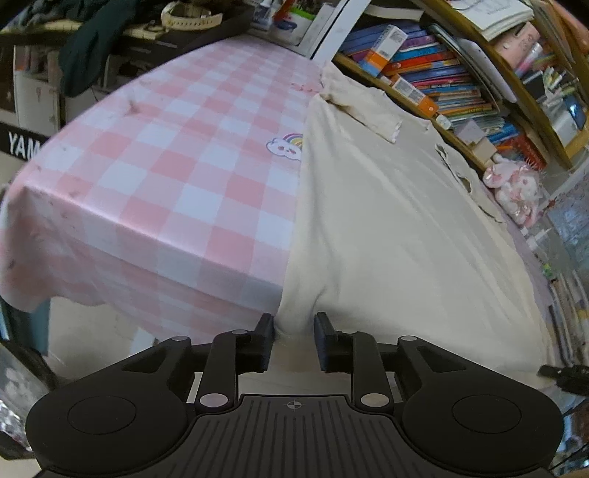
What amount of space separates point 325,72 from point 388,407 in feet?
1.779

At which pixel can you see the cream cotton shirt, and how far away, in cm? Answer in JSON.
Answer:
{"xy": [387, 220], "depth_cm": 23.9}

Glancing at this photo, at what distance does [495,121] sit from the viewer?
61.7 centimetres

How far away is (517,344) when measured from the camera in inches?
10.29

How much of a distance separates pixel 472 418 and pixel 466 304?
231 mm

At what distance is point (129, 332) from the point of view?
2.196ft

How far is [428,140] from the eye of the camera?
0.558 meters

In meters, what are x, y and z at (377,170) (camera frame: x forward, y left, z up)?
(0.285, -0.090, 0.093)

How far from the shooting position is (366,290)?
0.177 meters

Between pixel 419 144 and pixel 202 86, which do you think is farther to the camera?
pixel 419 144

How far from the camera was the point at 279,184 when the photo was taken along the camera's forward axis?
196 millimetres

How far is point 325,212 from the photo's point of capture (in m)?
0.203

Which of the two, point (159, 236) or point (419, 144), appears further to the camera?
point (419, 144)

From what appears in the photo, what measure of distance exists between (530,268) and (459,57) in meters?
0.582

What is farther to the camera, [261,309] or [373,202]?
[373,202]

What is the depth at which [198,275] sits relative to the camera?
0.472ft

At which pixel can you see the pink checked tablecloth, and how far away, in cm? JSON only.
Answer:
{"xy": [165, 176], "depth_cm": 15.1}

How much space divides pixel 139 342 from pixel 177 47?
714mm

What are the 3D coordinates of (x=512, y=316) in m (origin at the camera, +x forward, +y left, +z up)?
(0.290, -0.305, -0.088)
